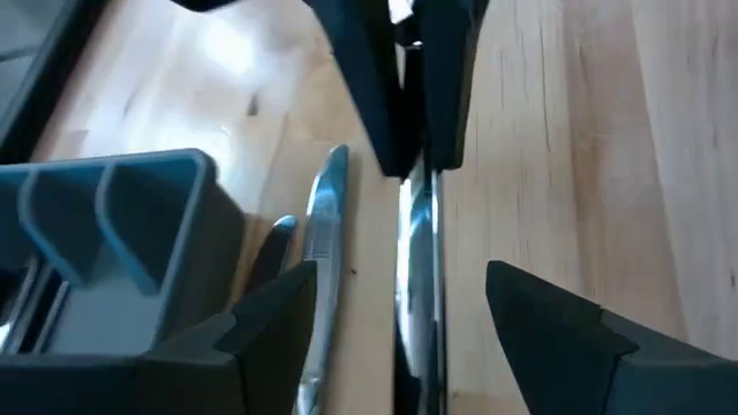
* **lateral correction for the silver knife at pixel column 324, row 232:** left 3.3 centimeters
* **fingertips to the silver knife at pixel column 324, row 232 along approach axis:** 6.7 centimeters
